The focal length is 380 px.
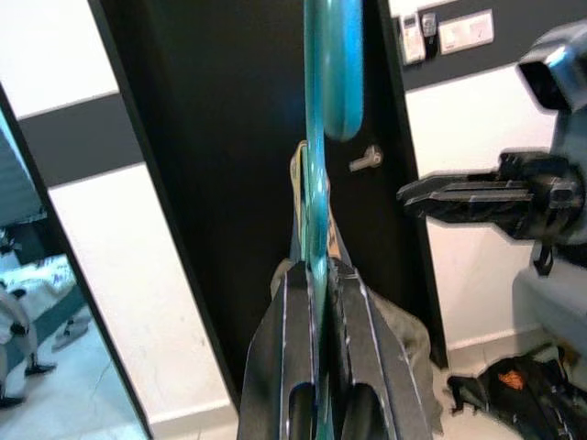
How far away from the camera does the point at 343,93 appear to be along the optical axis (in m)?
0.075

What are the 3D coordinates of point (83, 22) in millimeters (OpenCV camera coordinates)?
(-566, -492, 942)

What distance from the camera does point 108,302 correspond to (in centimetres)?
110.6

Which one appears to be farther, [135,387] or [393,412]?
[135,387]

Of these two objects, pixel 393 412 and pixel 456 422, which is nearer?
pixel 393 412

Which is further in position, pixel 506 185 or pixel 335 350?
pixel 506 185

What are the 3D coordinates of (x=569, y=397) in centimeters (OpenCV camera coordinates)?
(75.7, 52.3, 106.6)

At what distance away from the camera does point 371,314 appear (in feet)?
0.260

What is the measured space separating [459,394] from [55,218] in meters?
1.305

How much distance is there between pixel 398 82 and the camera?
43.04 inches

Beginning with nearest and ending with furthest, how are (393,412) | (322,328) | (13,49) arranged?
(393,412)
(322,328)
(13,49)

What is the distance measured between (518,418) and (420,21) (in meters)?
1.139

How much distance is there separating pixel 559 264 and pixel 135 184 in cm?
131.2

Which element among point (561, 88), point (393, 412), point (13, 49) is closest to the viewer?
point (393, 412)

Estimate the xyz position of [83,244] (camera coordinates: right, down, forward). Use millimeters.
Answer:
(-640, 85, 1068)

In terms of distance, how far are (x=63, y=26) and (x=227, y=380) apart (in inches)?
43.23

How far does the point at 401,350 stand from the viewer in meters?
0.074

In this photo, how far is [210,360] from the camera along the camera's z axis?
1.159 metres

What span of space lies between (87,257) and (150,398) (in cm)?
49.3

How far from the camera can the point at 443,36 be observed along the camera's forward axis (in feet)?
3.508

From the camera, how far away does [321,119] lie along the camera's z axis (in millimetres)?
84

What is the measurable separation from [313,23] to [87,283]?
1232mm

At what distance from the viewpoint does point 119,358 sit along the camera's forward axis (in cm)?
113.7
